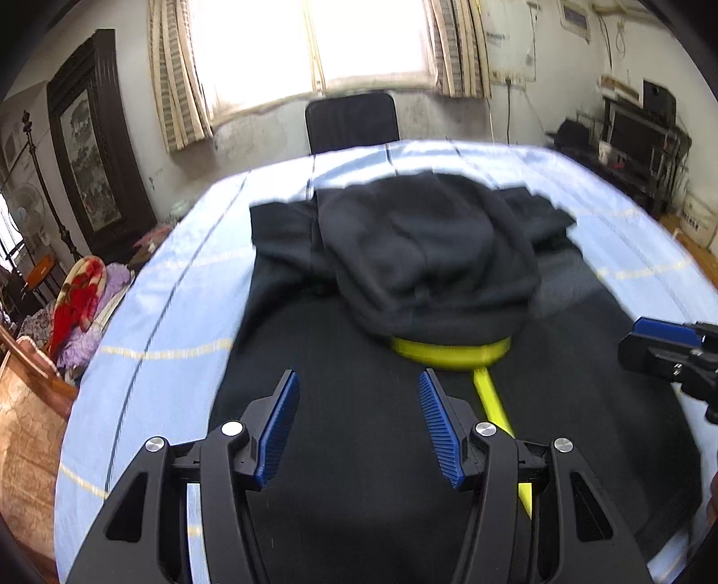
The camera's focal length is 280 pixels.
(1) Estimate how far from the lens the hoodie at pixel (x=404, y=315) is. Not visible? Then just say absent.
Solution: Around 18.2 centimetres.
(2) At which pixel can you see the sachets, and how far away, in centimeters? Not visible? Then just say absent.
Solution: absent
